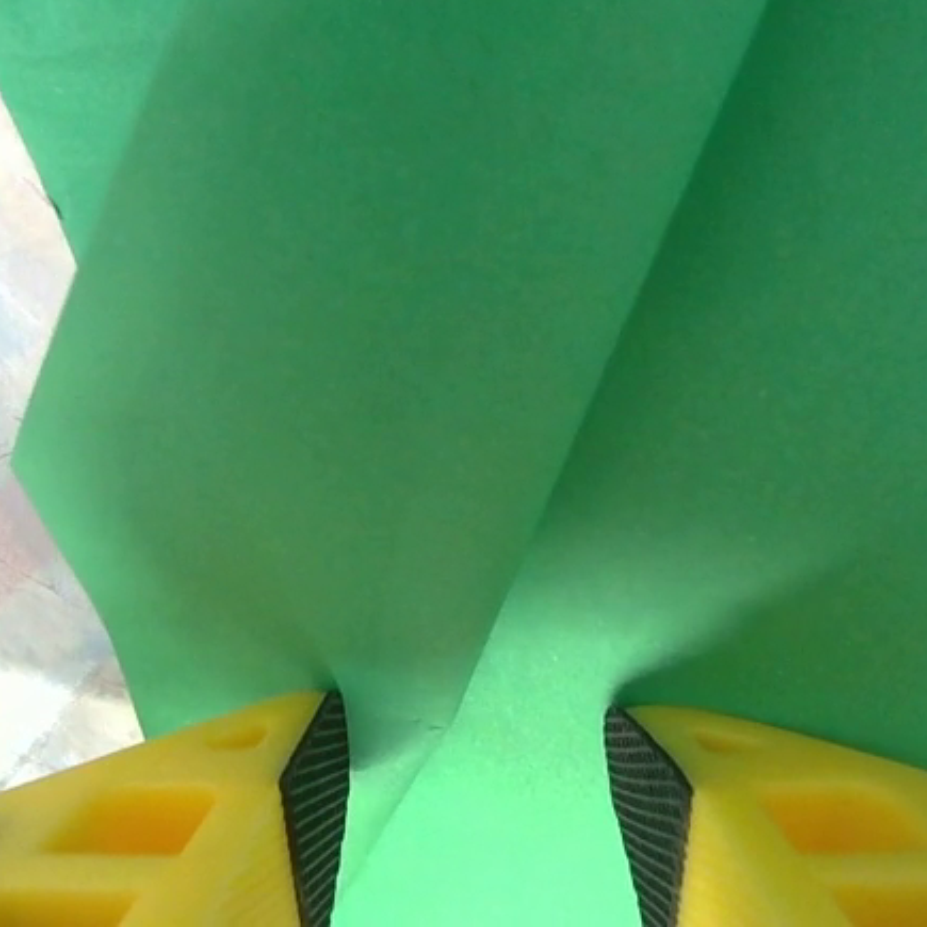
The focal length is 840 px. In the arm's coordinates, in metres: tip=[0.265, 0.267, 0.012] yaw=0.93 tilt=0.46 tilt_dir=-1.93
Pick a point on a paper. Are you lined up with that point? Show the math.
Paper: pixel (444, 288)
Going straight down, the gripper lands at: (493, 722)
Error right in the image ≈ -0.004 m
Error up in the image ≈ 0.053 m
Image right, in the arm's axes = (cos(yaw), sin(yaw)) = (cos(0.93), sin(0.93)) = (0.598, 0.802)
Image up, in the arm's axes = (-sin(yaw), cos(yaw)) = (-0.802, 0.598)
Move = error right × image right + error up × image up = -0.004 × (0.598, 0.802) + 0.053 × (-0.802, 0.598) = (-0.045, 0.028) m
Goal = tip + move = (0.265, 0.267) + (-0.045, 0.028) = (0.220, 0.295) m
Distance to move = √((-0.045)² + 0.028²) = 0.053 m
Lined up (within 0.02 m)? 0.053 ≥ 0.02, so no
